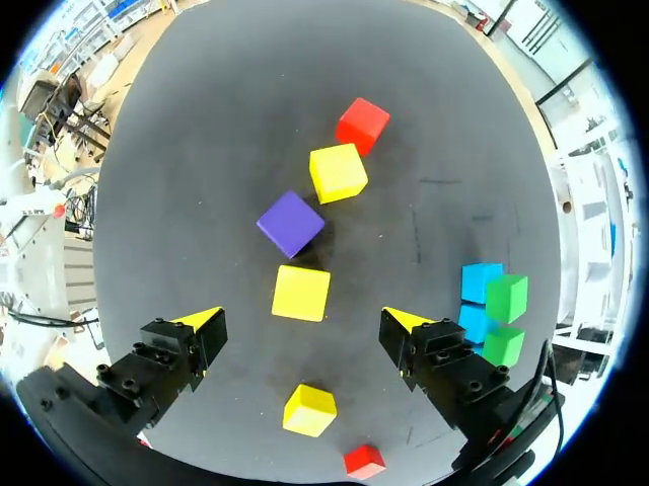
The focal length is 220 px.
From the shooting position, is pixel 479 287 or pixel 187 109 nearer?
pixel 479 287

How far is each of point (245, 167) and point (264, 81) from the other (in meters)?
0.099

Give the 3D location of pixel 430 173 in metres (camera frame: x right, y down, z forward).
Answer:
(0.105, -0.055, 0.162)

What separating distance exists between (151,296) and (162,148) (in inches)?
5.48

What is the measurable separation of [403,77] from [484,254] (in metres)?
0.205

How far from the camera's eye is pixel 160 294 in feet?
0.478

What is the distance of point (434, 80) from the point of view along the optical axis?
0.175 m

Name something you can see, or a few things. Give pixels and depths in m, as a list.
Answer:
- table [202, 151]: 0.159 m

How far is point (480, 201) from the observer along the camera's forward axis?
161 mm

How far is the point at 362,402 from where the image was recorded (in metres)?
0.140

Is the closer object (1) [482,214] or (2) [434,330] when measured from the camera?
(2) [434,330]

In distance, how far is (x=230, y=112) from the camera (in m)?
0.163

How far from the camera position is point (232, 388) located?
139mm

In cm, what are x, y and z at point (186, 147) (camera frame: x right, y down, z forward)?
(-11.3, -8.1, 15.9)

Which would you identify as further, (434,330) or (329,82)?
(329,82)

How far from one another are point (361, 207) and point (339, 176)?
0.038 metres

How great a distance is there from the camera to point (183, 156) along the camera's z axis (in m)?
0.158

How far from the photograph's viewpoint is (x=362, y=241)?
15.4 cm
